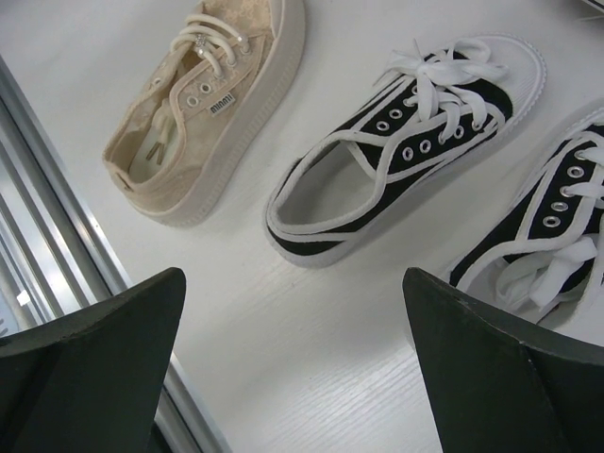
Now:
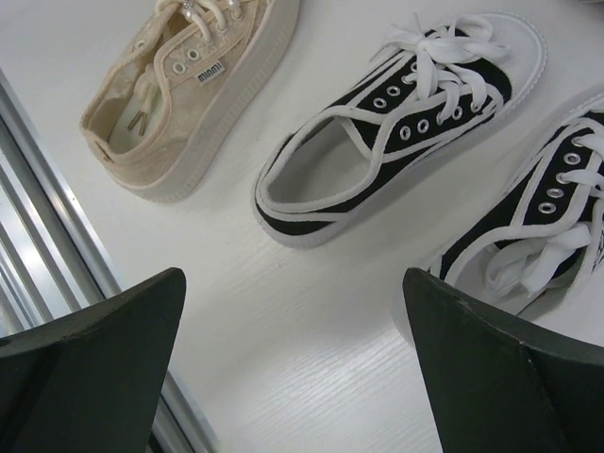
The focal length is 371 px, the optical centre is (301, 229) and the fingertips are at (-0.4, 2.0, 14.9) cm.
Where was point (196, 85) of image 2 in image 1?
[209, 116]
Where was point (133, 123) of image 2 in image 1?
[151, 153]
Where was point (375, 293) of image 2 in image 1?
[387, 310]
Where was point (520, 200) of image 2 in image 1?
[525, 215]
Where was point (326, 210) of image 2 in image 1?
[334, 231]
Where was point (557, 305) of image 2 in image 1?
[568, 318]
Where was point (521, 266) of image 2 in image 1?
[531, 280]
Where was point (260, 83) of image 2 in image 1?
[270, 110]
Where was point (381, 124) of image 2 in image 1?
[384, 146]
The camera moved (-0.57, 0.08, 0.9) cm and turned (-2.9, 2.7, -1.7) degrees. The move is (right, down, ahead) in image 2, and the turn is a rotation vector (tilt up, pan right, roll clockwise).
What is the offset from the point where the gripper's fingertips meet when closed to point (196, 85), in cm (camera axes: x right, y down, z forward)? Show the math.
Match in image 1: (209, 116)
Lens distortion: small
Without the rotation = (209, 116) rotated by (2.9, -2.7, 1.7) degrees = (192, 90)
Disparity in y = 90 - 85 = 5 px, too small to triangulate
Depth ≈ 26.9 cm
Right of the camera = (x - centre x) × depth / focal length = (196 - 301) × 26.9 / 371 = -7.6 cm
Down from the camera = (y - centre y) × depth / focal length = (85 - 229) × 26.9 / 371 = -10.4 cm
Offset = (right, down, depth) - fingertips = (-7.6, -10.4, 26.9) - (-0.4, 2.0, 14.9) = (-7.2, -12.4, 12.0) cm
Between the fingers? no
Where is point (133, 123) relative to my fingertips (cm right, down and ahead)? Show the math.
Match in image 1: (151, 153)
Lens distortion: small
Without the rotation = (151, 153) rotated by (2.9, -2.7, 1.7) degrees = (131, 127)
Disparity in y = 127 - 123 = 4 px, too small to triangulate
Depth ≈ 29.7 cm
Right of the camera ≈ -13.6 cm
Down from the camera ≈ -8.6 cm
Offset = (right, down, depth) - fingertips = (-13.6, -8.6, 29.7) - (-0.4, 2.0, 14.9) = (-13.2, -10.6, 14.8) cm
Between the fingers? no
